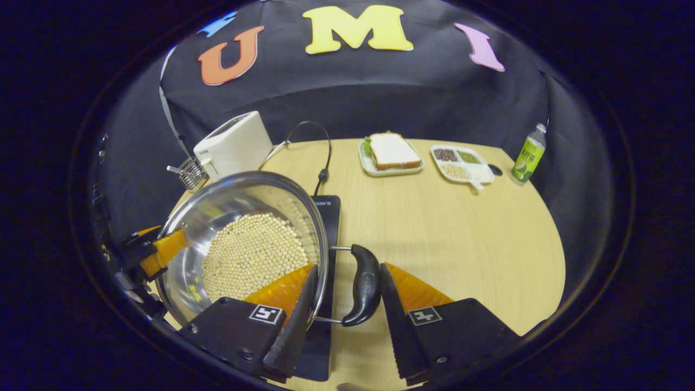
How much distance lies between the pot at (239, 244) and the point at (244, 233), point to point? Roughly is fine. Write numbers in words.
twenty-one millimetres
How much distance separates the camera from the point at (442, 205)? Roughly is fine. Write numbers in words.
three hundred thirteen millimetres
Which one is closer up, the worktop at (461, 244) or the point at (283, 74)?
the worktop at (461, 244)
Less than 600 millimetres from the camera: is that where the point at (447, 205) is? Return a boolean.
true
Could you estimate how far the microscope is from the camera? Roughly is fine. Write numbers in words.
microscope not found
